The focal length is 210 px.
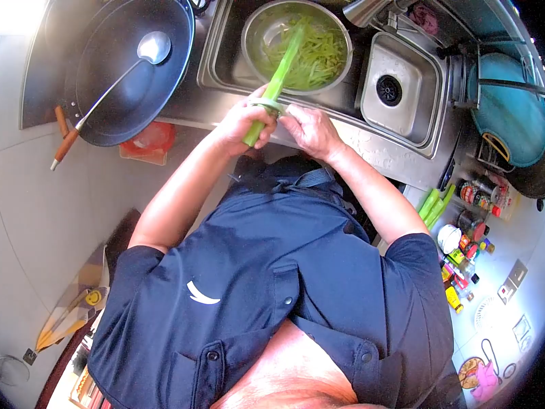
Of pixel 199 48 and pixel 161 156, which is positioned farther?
pixel 161 156

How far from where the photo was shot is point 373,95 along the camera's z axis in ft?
1.889

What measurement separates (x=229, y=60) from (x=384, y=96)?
54.2 centimetres

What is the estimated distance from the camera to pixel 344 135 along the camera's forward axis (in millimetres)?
497

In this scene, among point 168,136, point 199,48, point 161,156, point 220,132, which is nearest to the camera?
point 220,132

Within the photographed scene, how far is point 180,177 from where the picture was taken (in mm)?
320

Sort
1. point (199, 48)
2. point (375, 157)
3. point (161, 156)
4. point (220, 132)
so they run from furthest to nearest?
1. point (161, 156)
2. point (375, 157)
3. point (199, 48)
4. point (220, 132)

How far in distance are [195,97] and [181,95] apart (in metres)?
0.038

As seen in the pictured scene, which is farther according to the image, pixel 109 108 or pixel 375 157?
pixel 375 157

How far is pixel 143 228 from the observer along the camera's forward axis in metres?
0.305

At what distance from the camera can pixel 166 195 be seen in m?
0.314

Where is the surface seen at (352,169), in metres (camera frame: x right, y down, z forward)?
(0.147, -0.062, 0.360)

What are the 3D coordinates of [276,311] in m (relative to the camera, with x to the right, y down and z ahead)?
(0.006, 0.105, 0.185)

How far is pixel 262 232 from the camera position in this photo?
0.274m

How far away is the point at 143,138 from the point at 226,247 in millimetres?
551

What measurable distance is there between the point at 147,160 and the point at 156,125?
0.164 meters

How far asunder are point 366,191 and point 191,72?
1.615 ft

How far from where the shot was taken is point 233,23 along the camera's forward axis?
0.517 m

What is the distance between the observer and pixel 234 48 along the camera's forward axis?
21.86 inches

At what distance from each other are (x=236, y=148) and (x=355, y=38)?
1.813 ft

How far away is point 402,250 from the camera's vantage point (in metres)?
0.279

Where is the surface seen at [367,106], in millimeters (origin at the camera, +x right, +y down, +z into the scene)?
(330, -319, 597)

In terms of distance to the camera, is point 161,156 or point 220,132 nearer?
point 220,132
